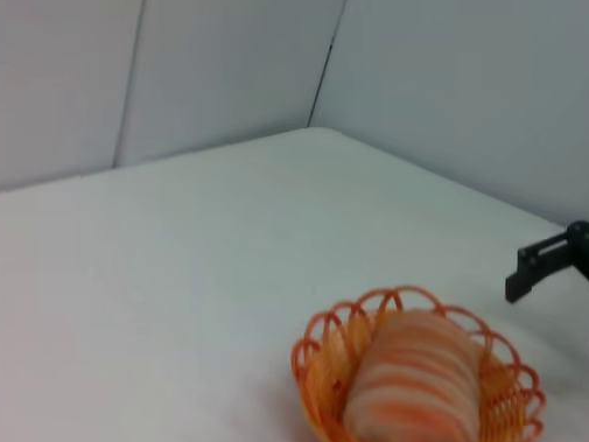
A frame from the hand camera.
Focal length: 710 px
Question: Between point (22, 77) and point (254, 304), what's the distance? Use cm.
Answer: 21.3 centimeters

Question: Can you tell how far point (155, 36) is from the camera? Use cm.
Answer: 56.6 centimeters

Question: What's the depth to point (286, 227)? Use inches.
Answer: 22.9 inches

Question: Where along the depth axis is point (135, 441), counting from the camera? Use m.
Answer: 0.318 meters

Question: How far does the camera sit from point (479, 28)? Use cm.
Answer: 78.0 centimeters

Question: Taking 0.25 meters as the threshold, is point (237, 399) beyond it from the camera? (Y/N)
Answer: Y

